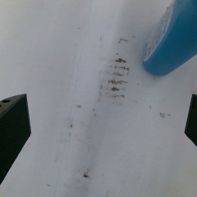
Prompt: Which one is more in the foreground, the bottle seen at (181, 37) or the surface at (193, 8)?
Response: surface at (193, 8)

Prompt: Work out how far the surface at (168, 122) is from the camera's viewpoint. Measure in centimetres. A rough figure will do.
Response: 27

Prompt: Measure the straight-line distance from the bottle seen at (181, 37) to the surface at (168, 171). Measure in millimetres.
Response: 192

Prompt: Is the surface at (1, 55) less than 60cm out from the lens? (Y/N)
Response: Y

